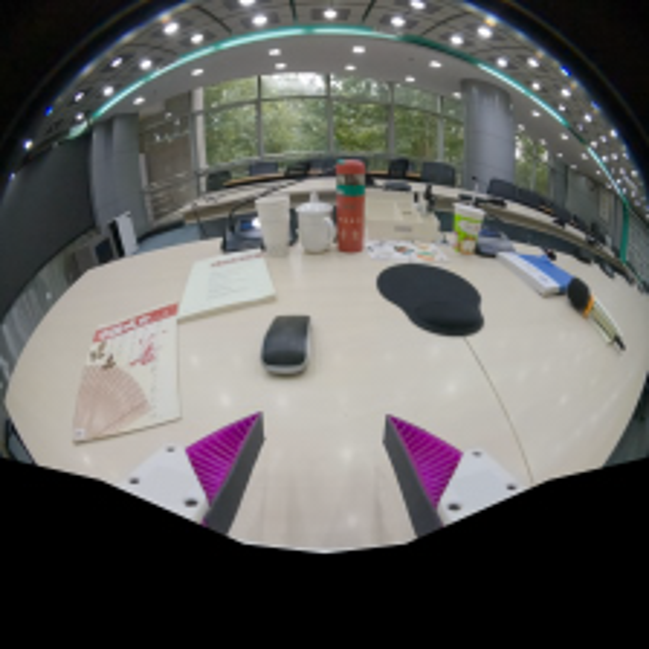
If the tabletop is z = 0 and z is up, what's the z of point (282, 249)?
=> Approx. 1.8 cm
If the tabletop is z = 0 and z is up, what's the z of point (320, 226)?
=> Approx. 7.1 cm
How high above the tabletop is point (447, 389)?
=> Approx. 0.0 cm
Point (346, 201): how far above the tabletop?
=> Approx. 12.7 cm
